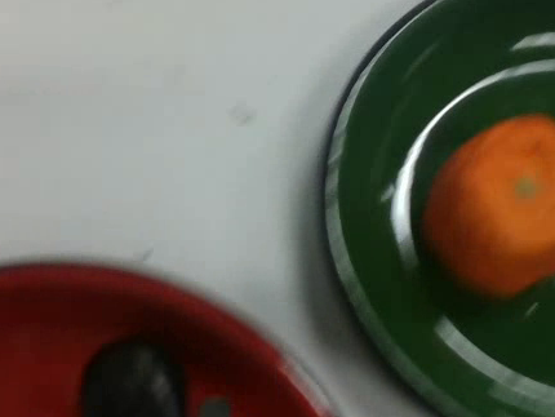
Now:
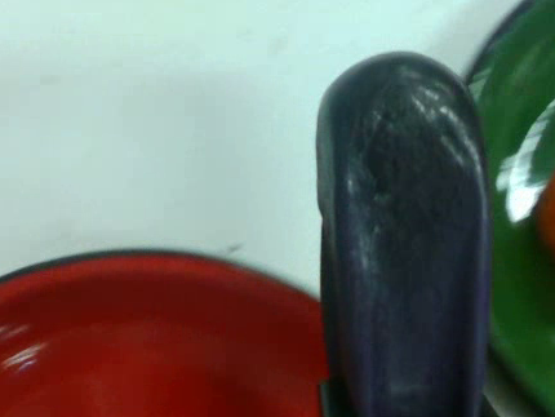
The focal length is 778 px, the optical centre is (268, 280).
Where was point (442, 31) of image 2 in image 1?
[333, 51]
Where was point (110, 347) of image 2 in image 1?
[15, 356]
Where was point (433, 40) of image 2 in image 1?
[324, 59]
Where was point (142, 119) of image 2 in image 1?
[50, 139]
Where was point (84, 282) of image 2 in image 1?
out of view
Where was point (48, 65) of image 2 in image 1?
out of view
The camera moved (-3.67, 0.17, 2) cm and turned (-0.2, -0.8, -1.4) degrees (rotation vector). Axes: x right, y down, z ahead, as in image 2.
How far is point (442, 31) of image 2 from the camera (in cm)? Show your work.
In image 1: (333, 51)
Lens distortion: small
Corrected for the turn = (333, 51) rotated by (0.2, 0.8, 1.4) degrees = (350, 50)
Parallax in x = 350 - 442 = -92 px
Pixels from centre = 350 - 268 = 82 px
Depth = (focal length · move right - pixels from centre · move ahead) / parallax = (778 · (-3.67) - 82 · 2) / (-92) = (-2855.26 - 164) / (-92) = -3019.26 / (-92) = 32.8 cm
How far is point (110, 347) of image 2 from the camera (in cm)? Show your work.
In image 1: (15, 356)
Lens distortion: small
Corrected for the turn = (15, 356) rotated by (0.2, 0.8, 1.4) degrees = (25, 347)
Parallax in x = 25 - 110 = -85 px
Pixels from centre = 25 - 268 = -243 px
Depth = (focal length · move right - pixels from centre · move ahead) / parallax = (778 · (-3.67) - (-243) · 2) / (-85) = (-2855.26 - (-486)) / (-85) = -2369.26 / (-85) = 27.9 cm
